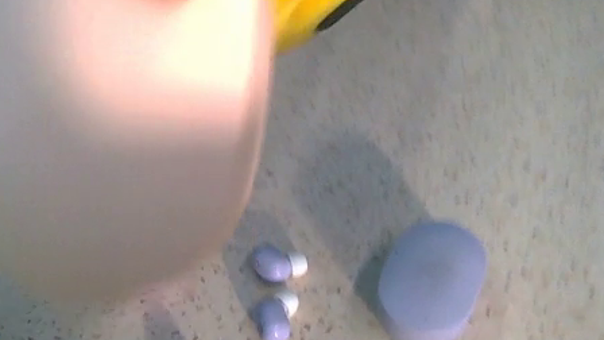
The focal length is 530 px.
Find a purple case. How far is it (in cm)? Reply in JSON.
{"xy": [434, 282], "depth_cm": 22.1}
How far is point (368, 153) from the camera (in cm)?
31.2
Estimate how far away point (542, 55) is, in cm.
34.9
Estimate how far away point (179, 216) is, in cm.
6.9
